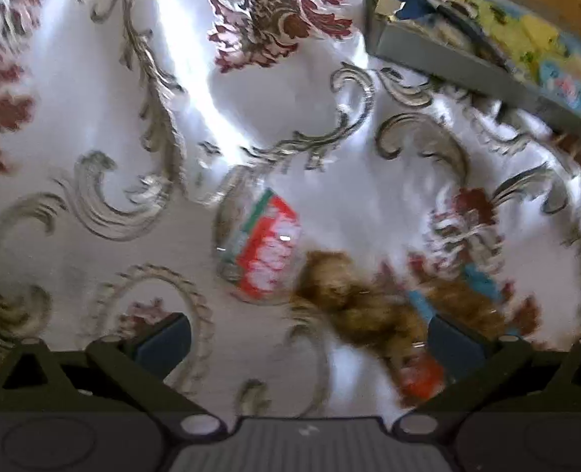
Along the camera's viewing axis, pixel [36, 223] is six inches out.
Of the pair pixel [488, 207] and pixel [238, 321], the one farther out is pixel [488, 207].
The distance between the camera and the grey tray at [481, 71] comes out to eleven inches.
